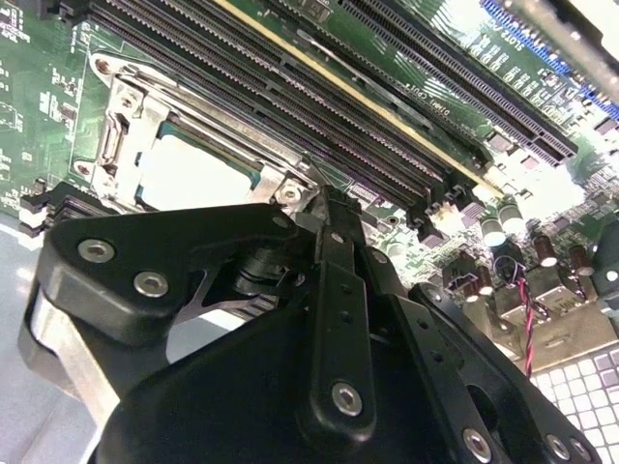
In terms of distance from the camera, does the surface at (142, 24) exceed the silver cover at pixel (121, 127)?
No.
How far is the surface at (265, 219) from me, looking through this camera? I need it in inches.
4.3 in.
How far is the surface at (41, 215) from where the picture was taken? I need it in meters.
0.176 m.
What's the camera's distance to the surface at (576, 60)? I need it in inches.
1.9 in.
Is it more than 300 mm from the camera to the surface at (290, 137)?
No.
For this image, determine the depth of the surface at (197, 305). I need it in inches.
3.7 in.
